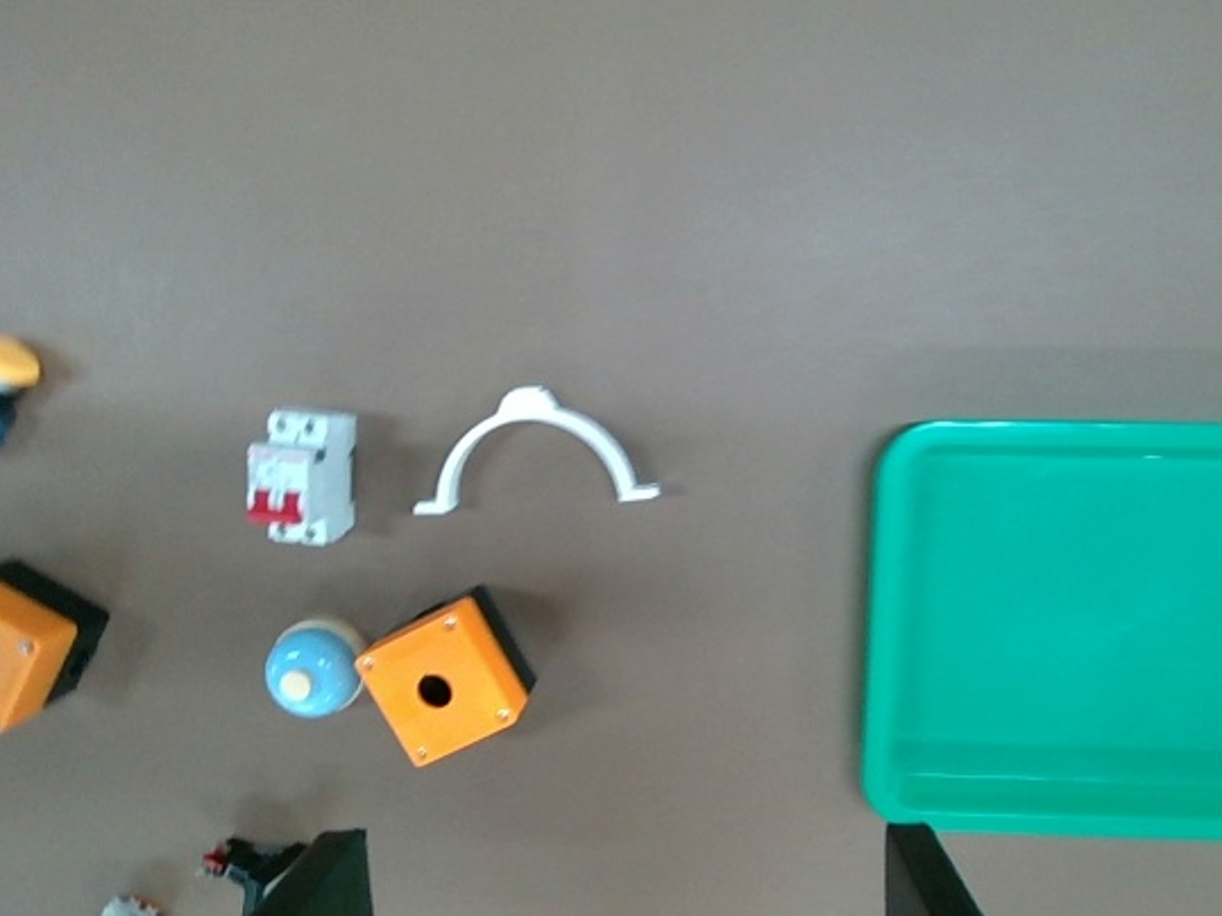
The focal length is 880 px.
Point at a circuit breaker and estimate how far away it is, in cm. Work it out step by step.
Pixel: (300, 472)
Edge pixels: (301, 411), (301, 543)
Apparent size = 543 - 411 = 132 px
True size ~ 7.9 cm
Distance = focal length * true size / apparent size = 880 * 7.9 / 132 = 52.7 cm
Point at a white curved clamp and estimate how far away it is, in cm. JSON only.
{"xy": [527, 404], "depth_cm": 53.5}
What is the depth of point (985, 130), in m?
0.499
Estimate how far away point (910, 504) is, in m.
0.546
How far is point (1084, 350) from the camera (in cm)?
52.2
